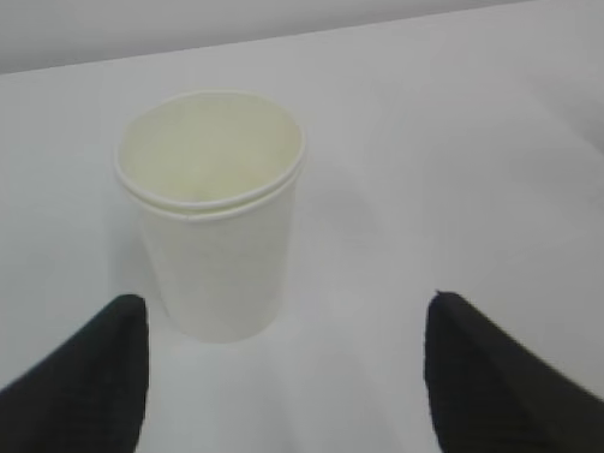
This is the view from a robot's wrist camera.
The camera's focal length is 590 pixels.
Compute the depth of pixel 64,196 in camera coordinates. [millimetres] 324 mm.
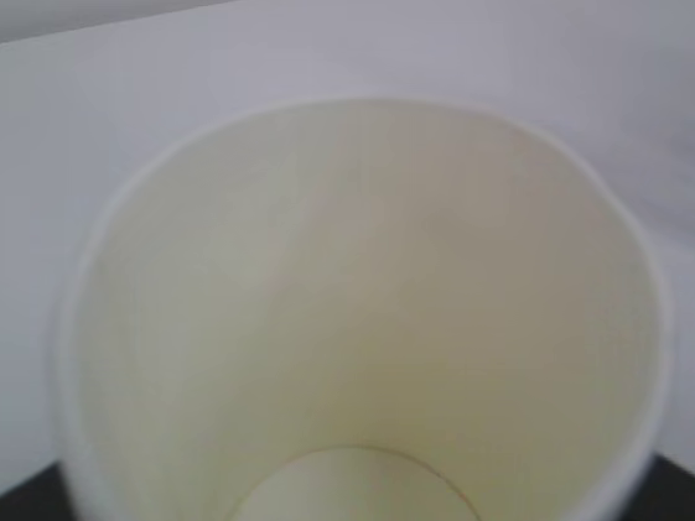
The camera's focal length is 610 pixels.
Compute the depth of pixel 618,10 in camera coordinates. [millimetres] 500 mm.
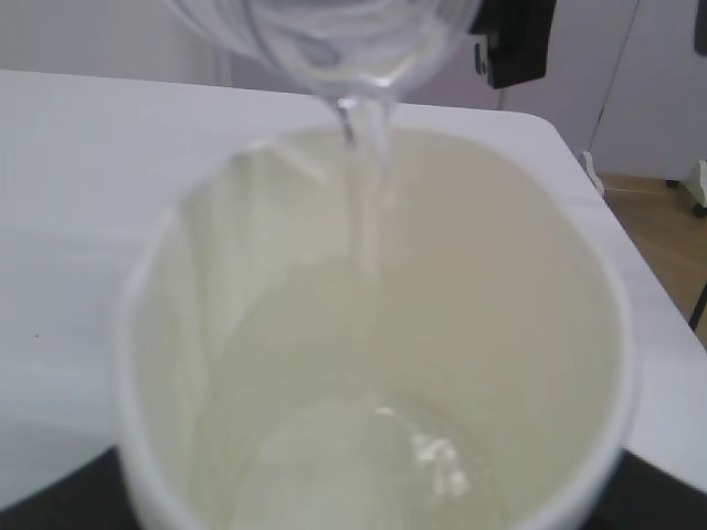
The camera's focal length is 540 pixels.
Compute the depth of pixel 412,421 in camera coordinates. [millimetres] 178 mm.
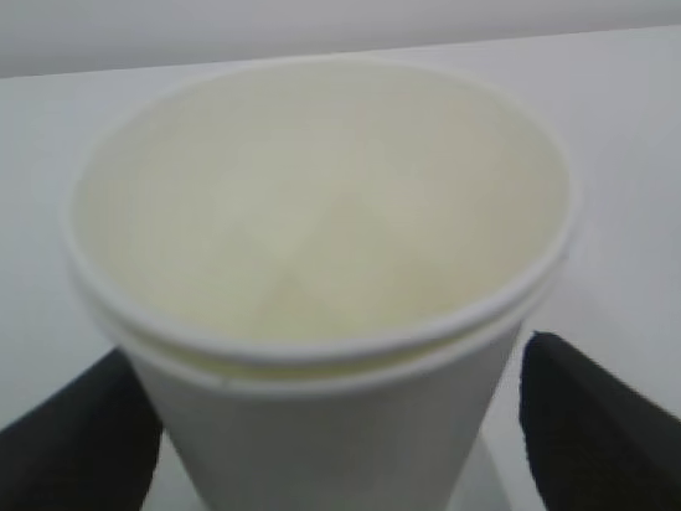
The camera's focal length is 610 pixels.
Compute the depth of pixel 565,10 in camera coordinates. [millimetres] 363 mm.
